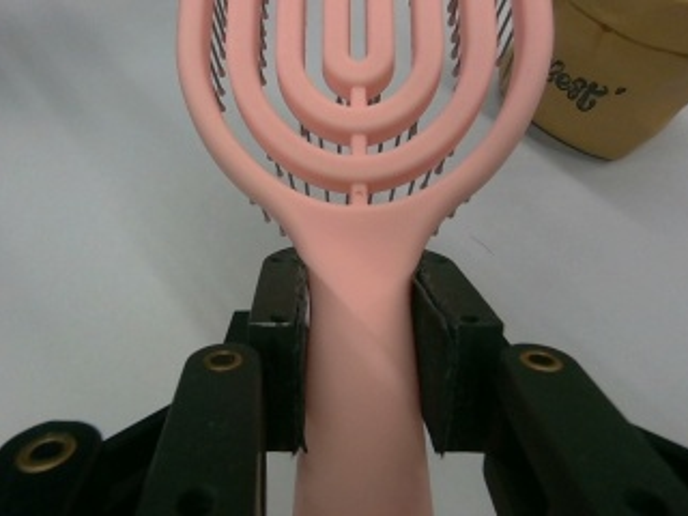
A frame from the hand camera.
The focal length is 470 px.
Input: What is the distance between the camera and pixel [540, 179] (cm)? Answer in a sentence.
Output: From the lens, pixel [540, 179] is about 21.9 cm away.
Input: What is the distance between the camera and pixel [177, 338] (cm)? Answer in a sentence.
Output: From the lens, pixel [177, 338] is about 17.6 cm away.
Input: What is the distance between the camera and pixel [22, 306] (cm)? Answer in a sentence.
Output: From the lens, pixel [22, 306] is about 17.9 cm away.
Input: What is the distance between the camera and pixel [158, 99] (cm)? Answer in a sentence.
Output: From the lens, pixel [158, 99] is about 23.9 cm away.
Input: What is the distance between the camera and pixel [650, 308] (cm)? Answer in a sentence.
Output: From the lens, pixel [650, 308] is about 18.9 cm away.
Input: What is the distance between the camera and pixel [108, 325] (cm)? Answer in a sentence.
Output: From the lens, pixel [108, 325] is about 17.7 cm away.
